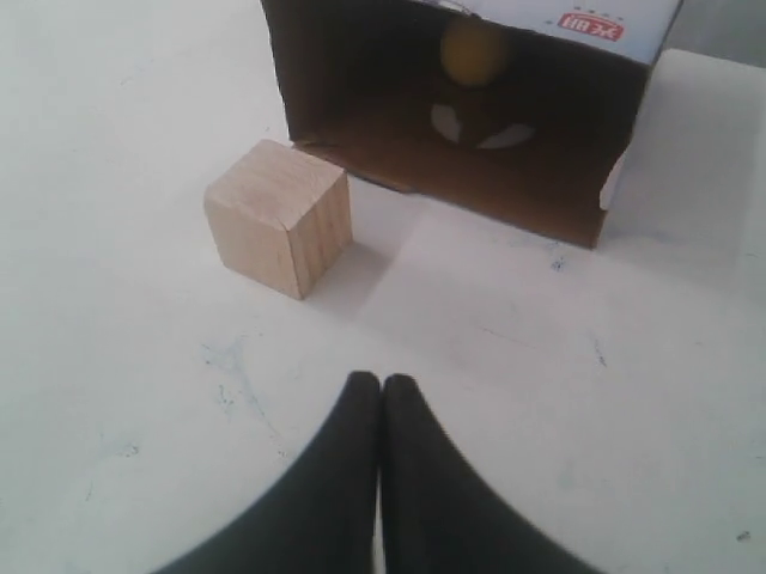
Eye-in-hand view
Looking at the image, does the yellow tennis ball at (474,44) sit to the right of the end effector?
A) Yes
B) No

A

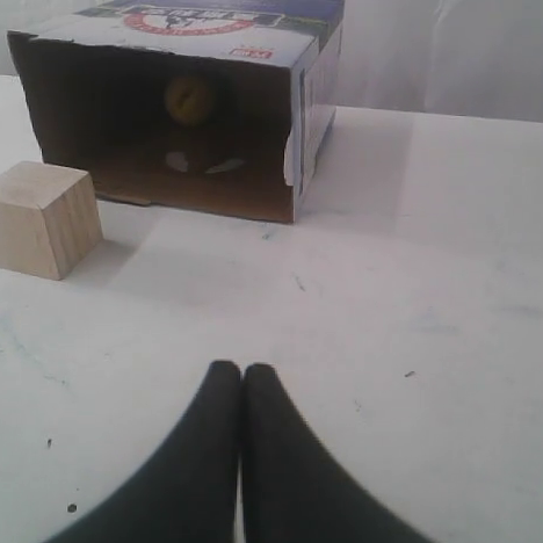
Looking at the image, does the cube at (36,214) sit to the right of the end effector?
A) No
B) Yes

A

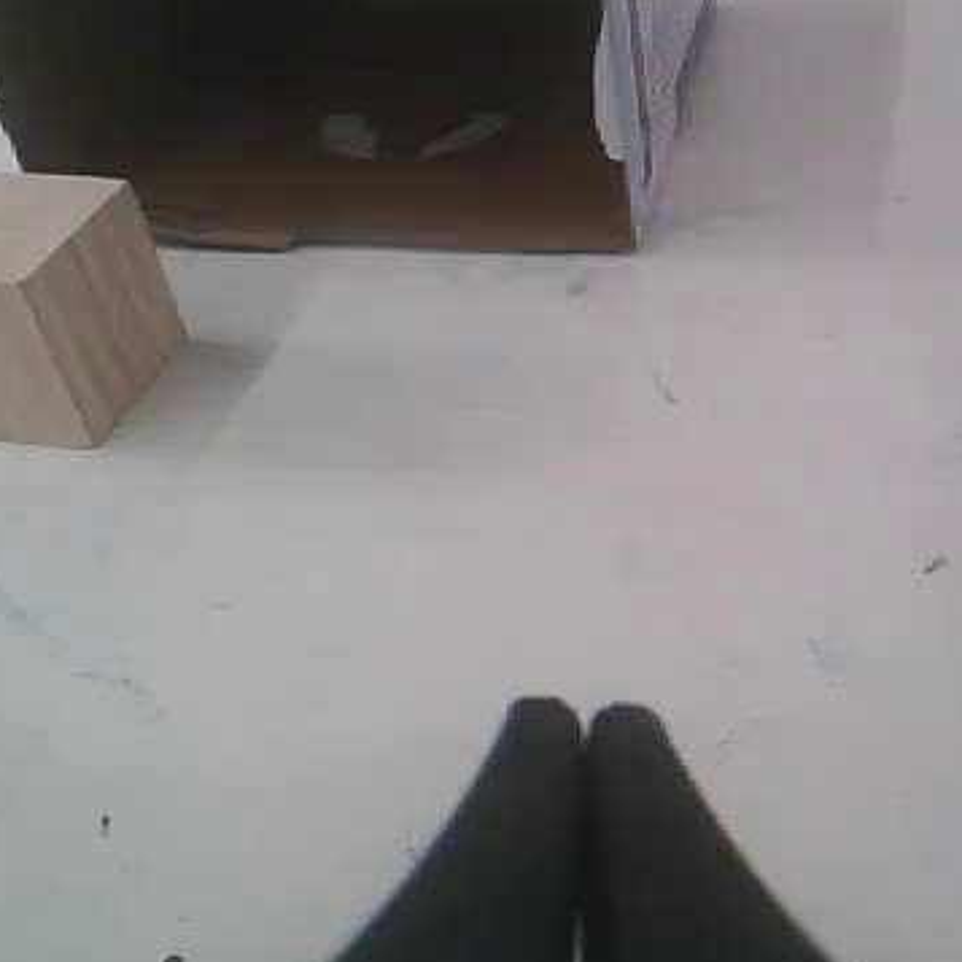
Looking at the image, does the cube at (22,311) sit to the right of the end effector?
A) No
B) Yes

A

